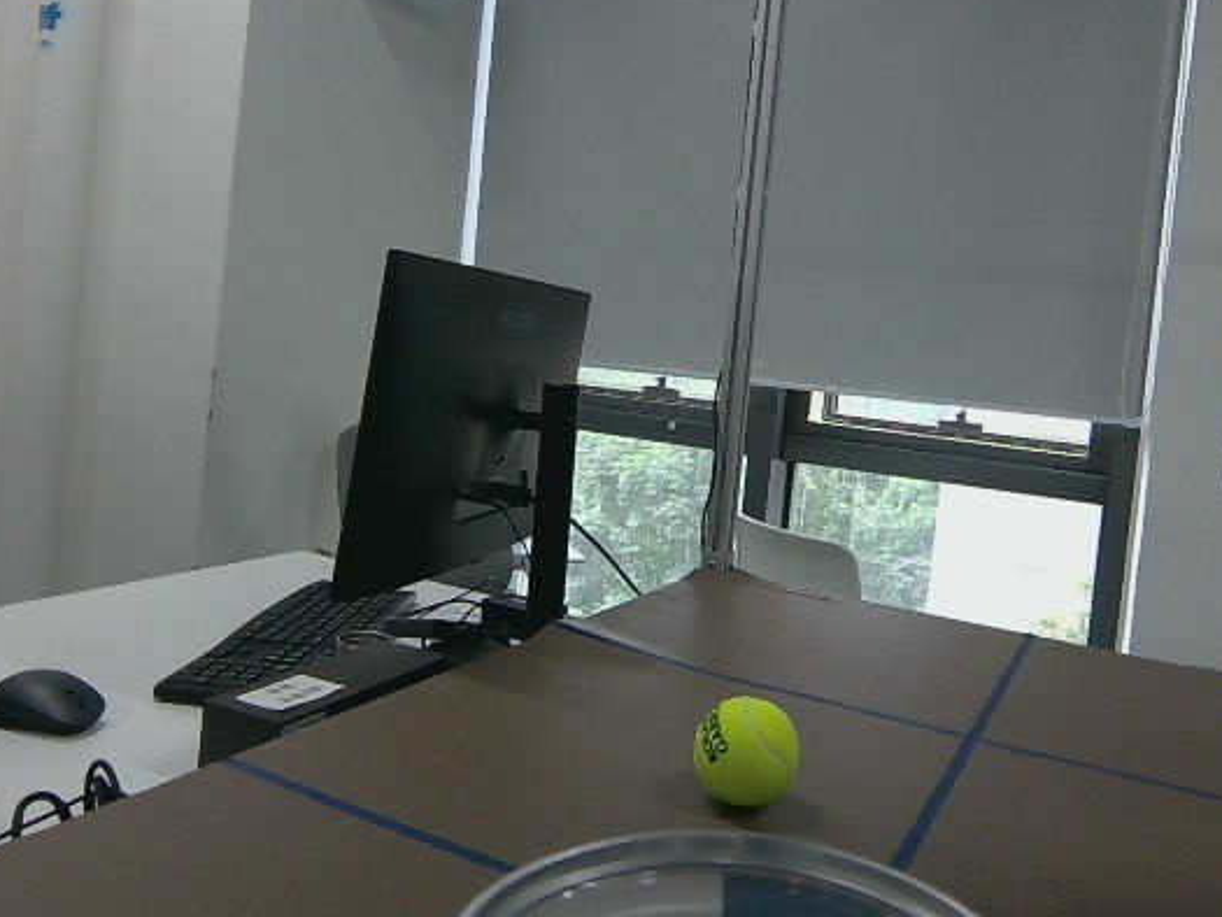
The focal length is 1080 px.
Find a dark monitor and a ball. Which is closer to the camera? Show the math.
Dark monitor: at (473, 371), depth ≈ 110.3 cm
Ball: at (746, 748), depth ≈ 67.5 cm
Depths: 67.5 < 110.3
Closer to the camera: ball
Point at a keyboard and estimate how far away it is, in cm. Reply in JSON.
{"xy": [296, 627], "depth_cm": 123.0}
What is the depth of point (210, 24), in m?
2.171
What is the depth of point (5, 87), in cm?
223.8
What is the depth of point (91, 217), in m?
2.276
